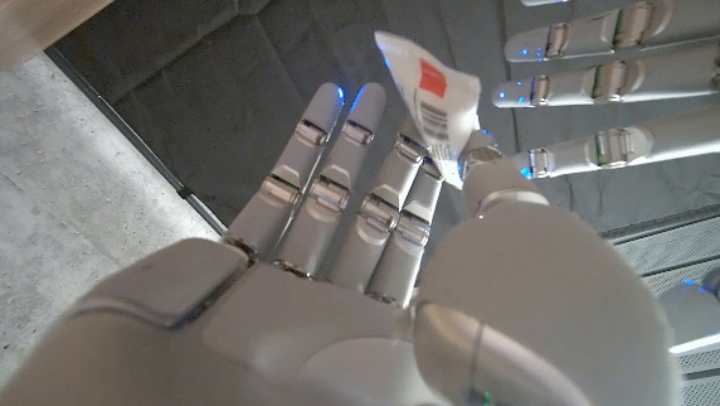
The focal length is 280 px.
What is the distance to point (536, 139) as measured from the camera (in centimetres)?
61.3

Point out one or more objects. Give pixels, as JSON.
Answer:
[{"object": "toothpaste", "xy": [428, 97]}]

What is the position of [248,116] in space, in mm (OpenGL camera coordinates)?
(-240, 170, -610)

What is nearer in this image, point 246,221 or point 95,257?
point 246,221

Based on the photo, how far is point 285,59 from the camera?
0.549 m

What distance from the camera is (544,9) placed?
0.494 meters

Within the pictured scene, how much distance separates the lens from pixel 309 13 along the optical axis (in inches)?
20.01

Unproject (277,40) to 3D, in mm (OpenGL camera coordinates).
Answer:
(-153, 274, -532)

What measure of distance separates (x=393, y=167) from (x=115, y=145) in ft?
2.584

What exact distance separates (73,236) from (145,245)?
5.19 inches

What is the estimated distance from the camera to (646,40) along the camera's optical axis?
14.0 cm

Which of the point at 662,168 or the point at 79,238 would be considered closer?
the point at 79,238

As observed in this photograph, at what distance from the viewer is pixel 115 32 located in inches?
20.97

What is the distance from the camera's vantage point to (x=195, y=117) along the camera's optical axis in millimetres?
615

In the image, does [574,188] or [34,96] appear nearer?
[34,96]

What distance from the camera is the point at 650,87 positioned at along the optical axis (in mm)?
141

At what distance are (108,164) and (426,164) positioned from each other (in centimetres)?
77.4

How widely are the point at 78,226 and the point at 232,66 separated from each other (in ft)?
1.349
